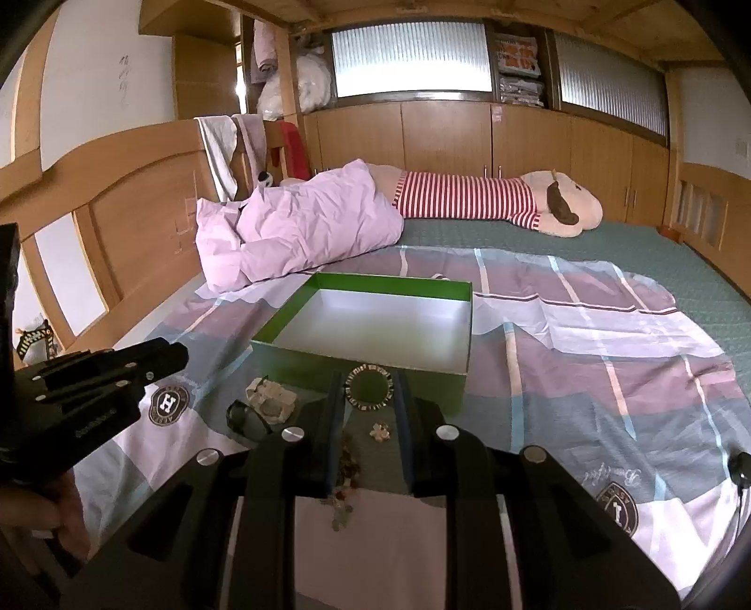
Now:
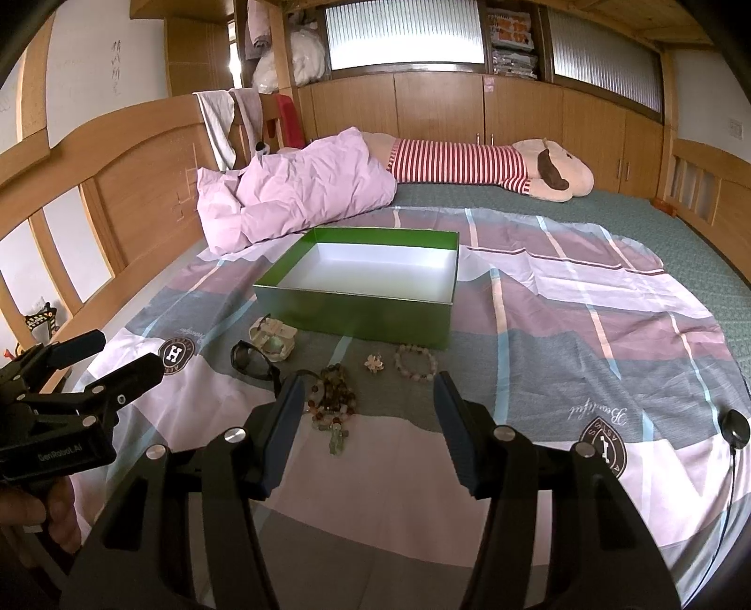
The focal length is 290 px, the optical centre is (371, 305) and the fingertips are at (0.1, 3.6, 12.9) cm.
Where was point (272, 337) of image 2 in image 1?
[270, 400]
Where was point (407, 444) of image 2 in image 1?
[413, 522]
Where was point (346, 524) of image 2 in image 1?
[349, 599]
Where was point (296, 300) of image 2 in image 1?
[296, 357]
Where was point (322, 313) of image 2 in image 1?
[324, 368]
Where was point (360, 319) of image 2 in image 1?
[365, 379]
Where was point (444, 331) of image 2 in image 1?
[456, 396]
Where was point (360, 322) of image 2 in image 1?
[365, 382]
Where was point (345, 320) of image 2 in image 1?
[349, 379]
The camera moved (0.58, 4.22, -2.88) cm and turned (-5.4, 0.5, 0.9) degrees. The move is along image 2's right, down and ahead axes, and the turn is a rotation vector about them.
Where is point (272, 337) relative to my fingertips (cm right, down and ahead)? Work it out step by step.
Match in image 1: (270, 400)
Lens distortion: too large to triangulate
Estimated depth: about 35.3 cm
Right of the camera: about -12.6 cm
Down from the camera: about 4.1 cm
Offset = (right, down, depth) - fingertips = (-12.6, 4.1, 35.3) - (0.1, 3.6, 12.9) = (-12.7, 0.5, 22.4) cm
Would closing now pinch that exact spot? no
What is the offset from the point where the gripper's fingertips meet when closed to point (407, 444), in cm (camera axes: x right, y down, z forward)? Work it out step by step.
Match in image 1: (413, 522)
Lens distortion: too large to triangulate
Estimated depth: about 25.9 cm
Right of the camera: about 3.6 cm
Down from the camera: about 13.6 cm
Offset = (right, down, depth) - fingertips = (3.6, 13.6, 25.9) - (0.1, 3.6, 12.9) = (3.5, 10.0, 13.0) cm
Would closing now pinch that exact spot? no
